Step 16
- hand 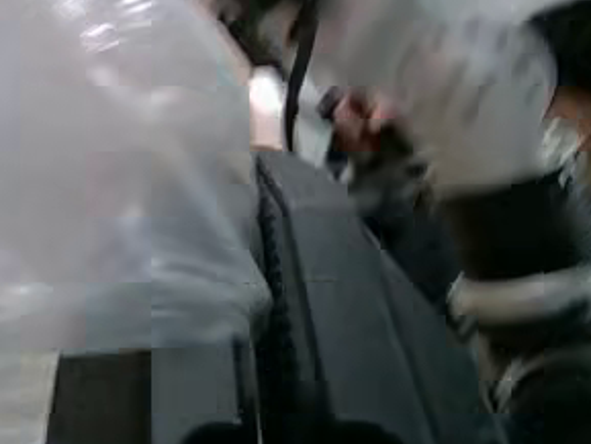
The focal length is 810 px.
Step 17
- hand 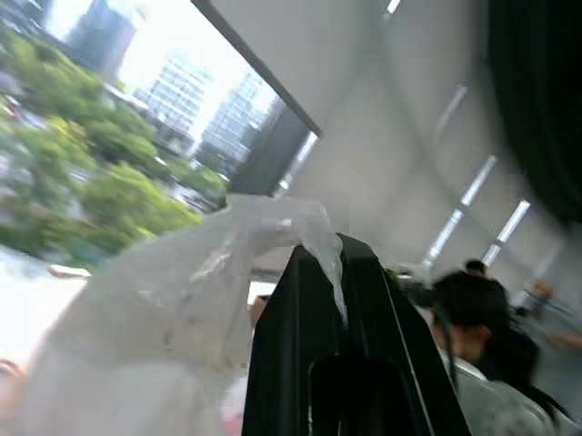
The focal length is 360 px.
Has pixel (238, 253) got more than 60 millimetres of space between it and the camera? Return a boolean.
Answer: True
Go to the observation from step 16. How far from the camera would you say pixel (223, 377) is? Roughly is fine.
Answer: Roughly 66 millimetres
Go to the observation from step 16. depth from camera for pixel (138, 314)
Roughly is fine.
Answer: Roughly 69 millimetres
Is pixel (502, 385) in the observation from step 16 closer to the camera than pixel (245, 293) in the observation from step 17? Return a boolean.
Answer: False
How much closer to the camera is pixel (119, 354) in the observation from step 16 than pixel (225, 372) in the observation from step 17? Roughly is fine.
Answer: 49 millimetres
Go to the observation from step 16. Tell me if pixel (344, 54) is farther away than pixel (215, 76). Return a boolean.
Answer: True
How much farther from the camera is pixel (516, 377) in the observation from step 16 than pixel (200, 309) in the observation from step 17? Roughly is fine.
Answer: 239 millimetres
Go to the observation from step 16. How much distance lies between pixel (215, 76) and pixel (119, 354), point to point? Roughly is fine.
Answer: Roughly 34 millimetres
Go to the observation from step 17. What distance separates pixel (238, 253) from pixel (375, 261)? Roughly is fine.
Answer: Roughly 43 millimetres
